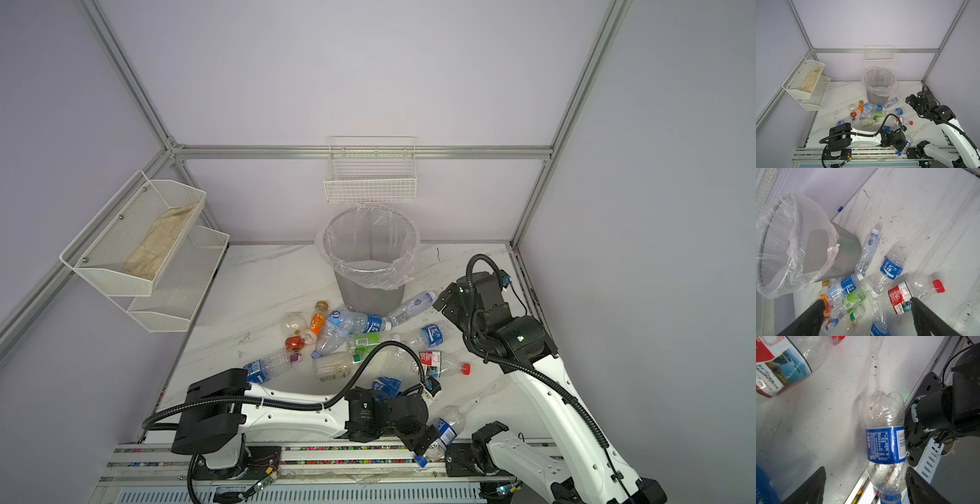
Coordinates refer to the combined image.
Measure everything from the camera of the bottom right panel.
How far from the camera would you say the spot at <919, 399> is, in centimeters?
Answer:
19.1 centimeters
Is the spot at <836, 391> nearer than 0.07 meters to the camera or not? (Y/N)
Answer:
N
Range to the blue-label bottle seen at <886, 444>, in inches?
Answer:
4.6 inches
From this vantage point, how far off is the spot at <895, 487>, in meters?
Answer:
0.121 meters
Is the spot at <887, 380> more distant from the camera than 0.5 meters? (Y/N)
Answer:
N
